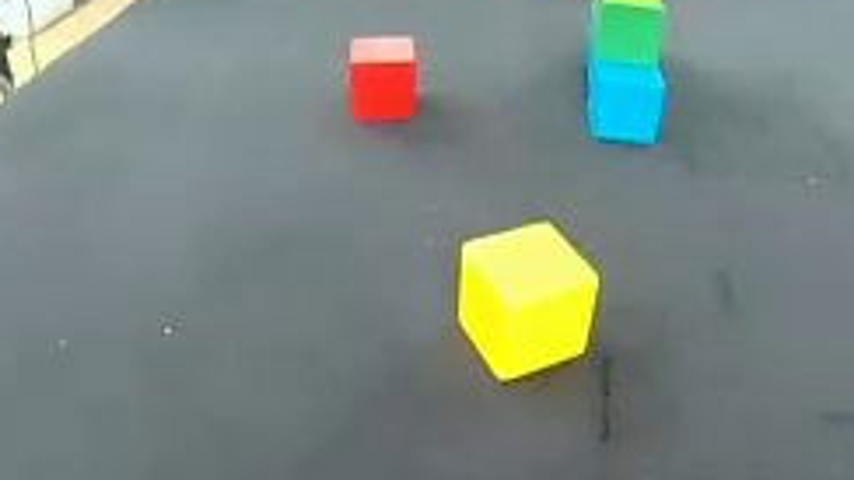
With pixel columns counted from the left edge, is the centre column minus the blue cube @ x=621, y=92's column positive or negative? negative
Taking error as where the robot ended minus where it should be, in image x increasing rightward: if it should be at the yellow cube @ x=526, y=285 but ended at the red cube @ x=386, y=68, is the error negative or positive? negative
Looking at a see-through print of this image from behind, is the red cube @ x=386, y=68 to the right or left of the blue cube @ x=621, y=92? right
